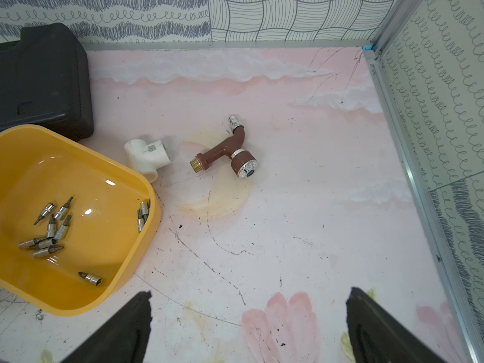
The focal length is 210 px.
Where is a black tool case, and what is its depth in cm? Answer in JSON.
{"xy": [16, 80], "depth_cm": 30.6}
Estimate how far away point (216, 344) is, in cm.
27.4
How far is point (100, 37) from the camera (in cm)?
42.6
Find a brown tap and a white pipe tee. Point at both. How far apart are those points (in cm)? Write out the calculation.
Brown tap: pixel (226, 152), depth ≈ 33.9 cm
White pipe tee: pixel (146, 154), depth ≈ 31.2 cm
Difference in the image plane ≈ 11.7 cm
Depth difference = 33.9 - 31.2 = 2.7 cm
Total distance = √(difference in the image plane² + depth difference²) = √(11.7² + 2.7²) = 12.0 cm
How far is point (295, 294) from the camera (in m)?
0.298
